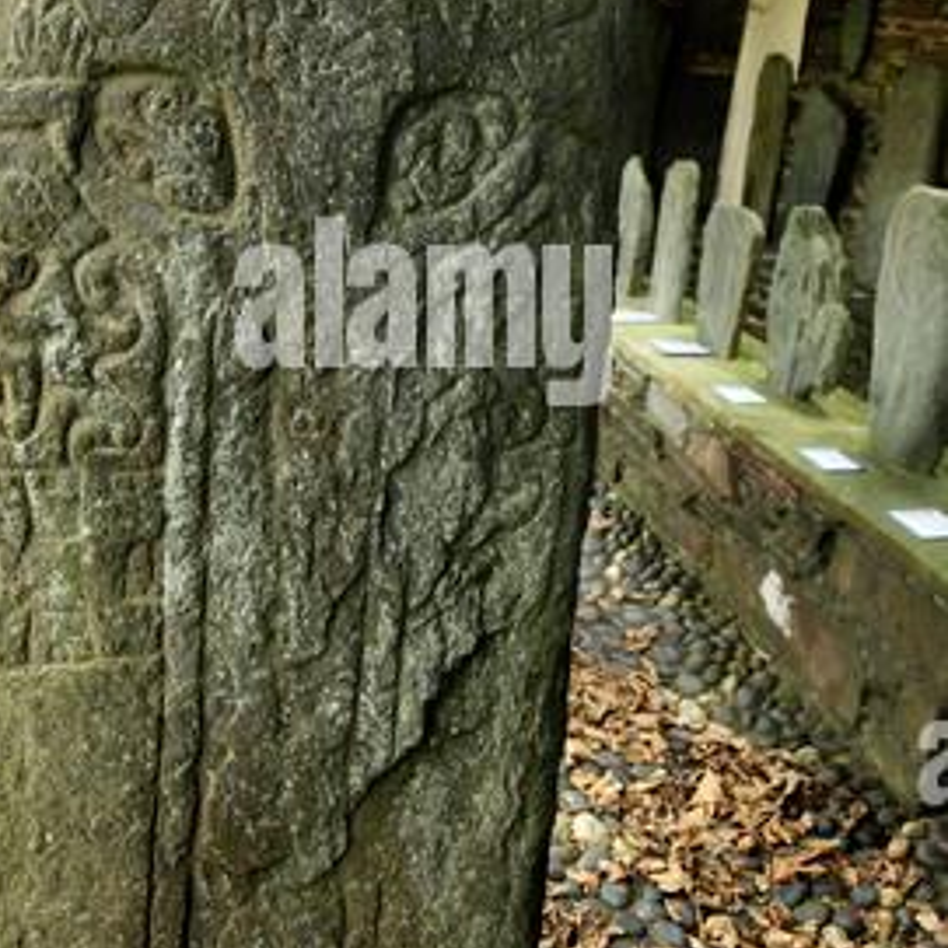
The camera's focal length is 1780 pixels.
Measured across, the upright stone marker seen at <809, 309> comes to 0.21 metres.
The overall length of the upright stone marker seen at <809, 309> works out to 0.52 metres.
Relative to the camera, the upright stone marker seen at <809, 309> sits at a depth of 4.87 metres.
